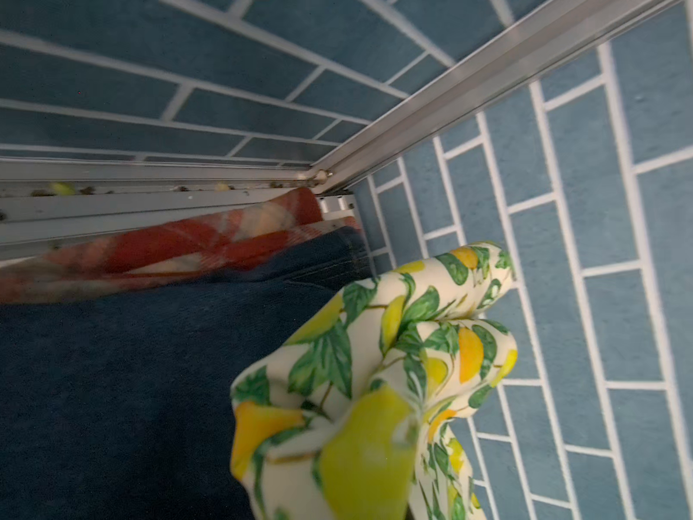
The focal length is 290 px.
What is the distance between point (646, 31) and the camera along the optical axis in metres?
0.189

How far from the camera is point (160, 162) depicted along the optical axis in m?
0.229

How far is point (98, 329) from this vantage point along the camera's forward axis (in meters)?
0.114

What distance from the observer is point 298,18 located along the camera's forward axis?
144 millimetres

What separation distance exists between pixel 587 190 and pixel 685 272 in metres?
0.080

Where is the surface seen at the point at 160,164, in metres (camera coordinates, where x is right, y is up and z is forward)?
(-0.140, 0.067, 0.230)

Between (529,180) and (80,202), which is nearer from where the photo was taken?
(80,202)

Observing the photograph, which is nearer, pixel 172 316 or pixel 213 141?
pixel 172 316

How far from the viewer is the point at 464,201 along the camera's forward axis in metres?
0.277

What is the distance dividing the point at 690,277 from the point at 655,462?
0.143 meters

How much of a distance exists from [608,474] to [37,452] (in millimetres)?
381

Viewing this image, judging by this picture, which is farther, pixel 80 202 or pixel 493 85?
pixel 493 85

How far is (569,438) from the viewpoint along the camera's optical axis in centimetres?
25.3

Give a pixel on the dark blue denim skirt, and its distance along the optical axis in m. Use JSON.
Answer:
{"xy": [85, 382], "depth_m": 0.102}

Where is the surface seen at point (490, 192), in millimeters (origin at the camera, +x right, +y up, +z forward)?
(130, 55, 261)

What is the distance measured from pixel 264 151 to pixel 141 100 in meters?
0.109

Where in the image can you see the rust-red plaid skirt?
(185, 245)

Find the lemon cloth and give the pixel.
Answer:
(400,360)

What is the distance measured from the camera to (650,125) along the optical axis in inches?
7.63

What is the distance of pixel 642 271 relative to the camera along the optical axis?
20.6cm
